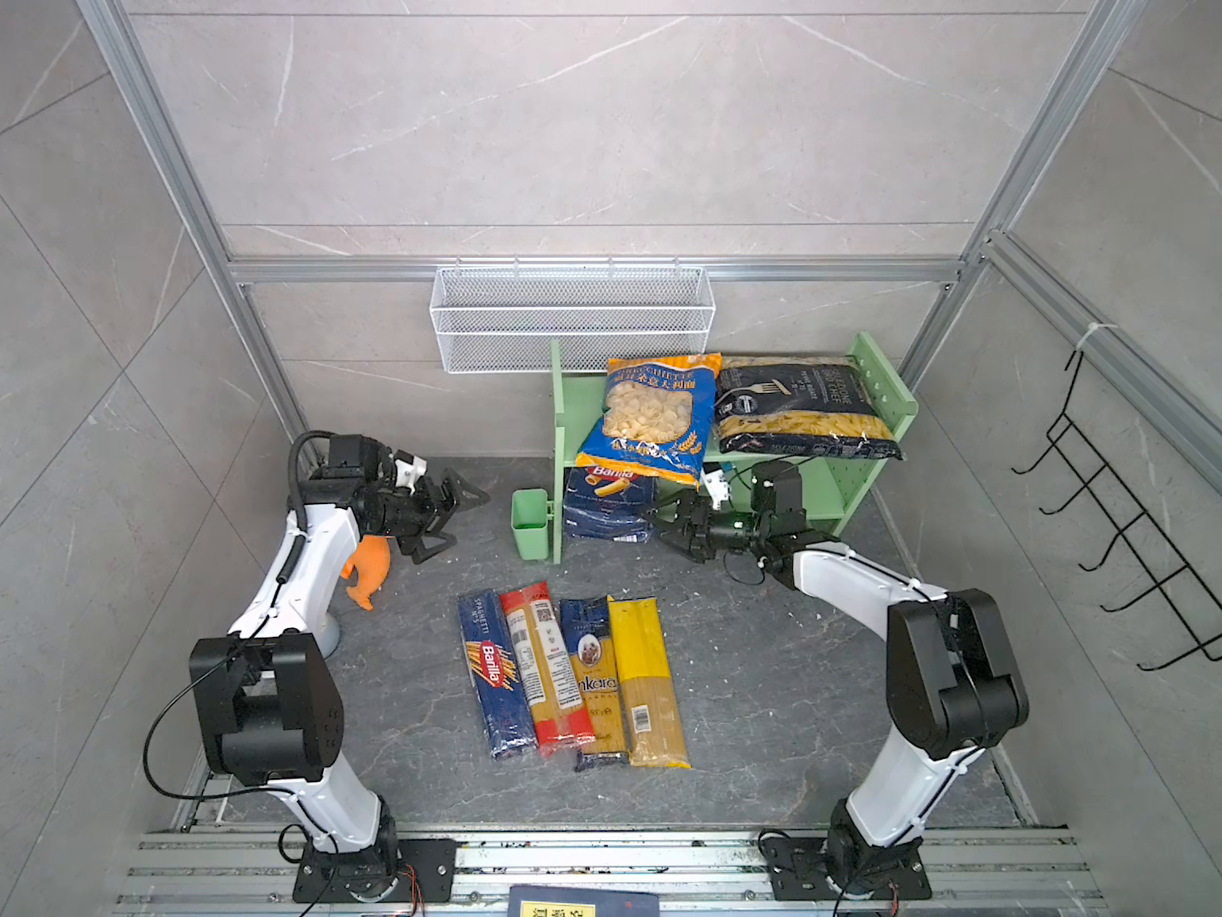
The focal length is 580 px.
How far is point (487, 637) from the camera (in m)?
0.926
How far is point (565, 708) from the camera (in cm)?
86.0
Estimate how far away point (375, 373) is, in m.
1.109
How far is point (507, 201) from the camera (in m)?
0.854
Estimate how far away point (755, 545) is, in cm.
75.4
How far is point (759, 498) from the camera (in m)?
0.766
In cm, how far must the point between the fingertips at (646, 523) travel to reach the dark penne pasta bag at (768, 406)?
24.5
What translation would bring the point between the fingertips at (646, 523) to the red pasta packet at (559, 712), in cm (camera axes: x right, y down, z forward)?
-13.3, 27.8, -2.8
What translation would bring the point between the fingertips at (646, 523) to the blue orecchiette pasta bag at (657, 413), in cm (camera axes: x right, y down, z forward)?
0.7, -15.9, -5.9
